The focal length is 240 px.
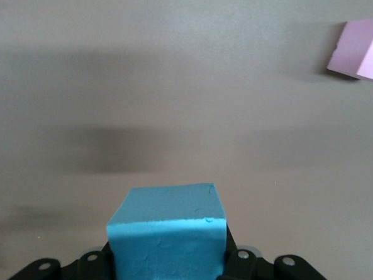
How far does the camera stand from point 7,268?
0.421 m

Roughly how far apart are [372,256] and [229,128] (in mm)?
423

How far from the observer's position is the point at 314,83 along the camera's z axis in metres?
0.340

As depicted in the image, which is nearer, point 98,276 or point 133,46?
point 98,276

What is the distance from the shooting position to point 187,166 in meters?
0.373

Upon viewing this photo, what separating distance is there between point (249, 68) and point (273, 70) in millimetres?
33

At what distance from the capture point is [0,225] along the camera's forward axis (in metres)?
0.387

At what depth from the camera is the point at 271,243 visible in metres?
0.447

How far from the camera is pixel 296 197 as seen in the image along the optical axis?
411 millimetres

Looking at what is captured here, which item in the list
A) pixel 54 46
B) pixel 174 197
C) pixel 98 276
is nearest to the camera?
pixel 98 276

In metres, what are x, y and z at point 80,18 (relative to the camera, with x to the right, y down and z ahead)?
(-0.125, -0.144, 0.289)

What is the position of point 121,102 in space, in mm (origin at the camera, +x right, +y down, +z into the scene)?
(-88, -51, 329)

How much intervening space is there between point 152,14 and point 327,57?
0.240m

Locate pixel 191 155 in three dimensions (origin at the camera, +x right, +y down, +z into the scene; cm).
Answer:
(0.8, 2.4, 36.7)

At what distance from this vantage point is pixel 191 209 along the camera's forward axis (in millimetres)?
126

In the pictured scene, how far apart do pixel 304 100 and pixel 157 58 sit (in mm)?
217

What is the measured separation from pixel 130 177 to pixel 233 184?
165mm

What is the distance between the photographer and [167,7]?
0.291m

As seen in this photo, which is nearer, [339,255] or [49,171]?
[49,171]

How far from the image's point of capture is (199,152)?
0.367 meters

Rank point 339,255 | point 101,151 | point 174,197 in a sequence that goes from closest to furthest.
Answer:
point 174,197 < point 101,151 < point 339,255

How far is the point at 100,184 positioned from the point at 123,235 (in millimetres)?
276

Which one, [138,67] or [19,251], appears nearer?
[138,67]
